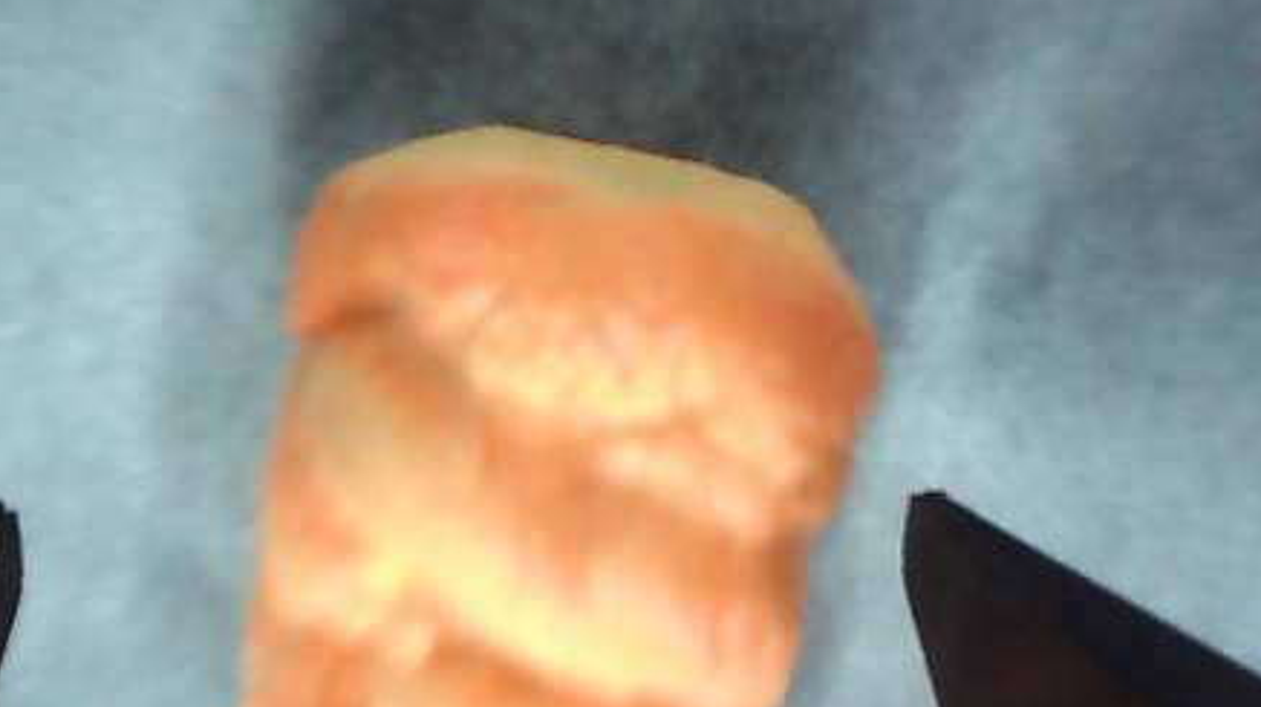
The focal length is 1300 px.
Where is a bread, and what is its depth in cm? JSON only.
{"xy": [541, 520], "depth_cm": 10.4}
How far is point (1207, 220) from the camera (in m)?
0.137
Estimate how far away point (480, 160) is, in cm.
11.6
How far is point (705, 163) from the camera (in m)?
0.147
